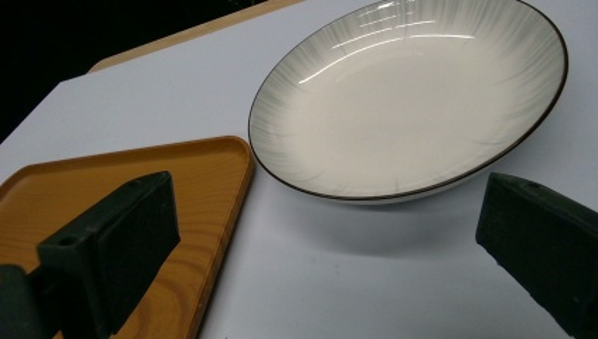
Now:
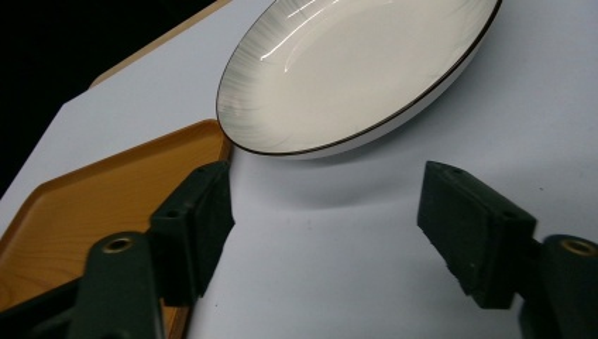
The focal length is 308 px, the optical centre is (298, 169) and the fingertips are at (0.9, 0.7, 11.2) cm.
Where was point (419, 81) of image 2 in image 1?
[465, 146]
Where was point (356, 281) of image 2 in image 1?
out of view
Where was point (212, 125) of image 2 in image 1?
[235, 142]
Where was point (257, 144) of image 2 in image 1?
[287, 175]
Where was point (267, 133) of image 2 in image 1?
[297, 164]
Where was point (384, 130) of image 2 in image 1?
[428, 193]
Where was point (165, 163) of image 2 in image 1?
[176, 171]
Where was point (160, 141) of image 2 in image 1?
[173, 147]
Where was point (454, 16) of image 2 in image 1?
[505, 86]
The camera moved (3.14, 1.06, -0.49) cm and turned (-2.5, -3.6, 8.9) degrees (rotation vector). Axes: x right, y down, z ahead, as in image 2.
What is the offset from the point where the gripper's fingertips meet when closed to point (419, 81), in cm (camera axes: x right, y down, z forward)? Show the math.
Same point in image 1: (465, 146)
Lens distortion: small
With the camera's turn undone = (465, 146) rotated by (2.5, 3.6, -8.9) degrees = (485, 103)
Parallax in x = 485 - 419 = 66 px
Pixels from centre = 485 - 298 = 187 px
Depth = (focal length · move right - pixels from centre · move ahead) / parallax = (308 · 3.14 - 187 · (-0.49)) / 66 = (967.12 - (-91.63)) / 66 = 1058.75 / 66 = 16.0 cm
Right of the camera = (x - centre x) · depth / focal length = (419 - 298) · 16.0 / 308 = 6.3 cm
Down from the camera = (y - centre y) · depth / focal length = (81 - 169) · 16.0 / 308 = -4.6 cm
From the fingertips = (right, down, depth) - fingertips = (6.3, -4.6, 16.0) - (0.9, 0.7, 11.2) = (5.4, -5.3, 4.8) cm
Between the fingers? no
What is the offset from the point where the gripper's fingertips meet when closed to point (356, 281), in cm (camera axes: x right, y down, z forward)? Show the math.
Same point in image 1: out of view, so can't triangulate
Estimated depth ≈ 13.5 cm
Right of the camera = (x - centre x) · depth / focal length = (356 - 298) · 13.5 / 308 = 2.5 cm
Down from the camera = (y - centre y) · depth / focal length = (281 - 169) · 13.5 / 308 = 4.9 cm
From the fingertips = (right, down, depth) - fingertips = (2.5, 4.9, 13.5) - (0.9, 0.7, 11.2) = (1.6, 4.2, 2.3) cm
Between the fingers? no
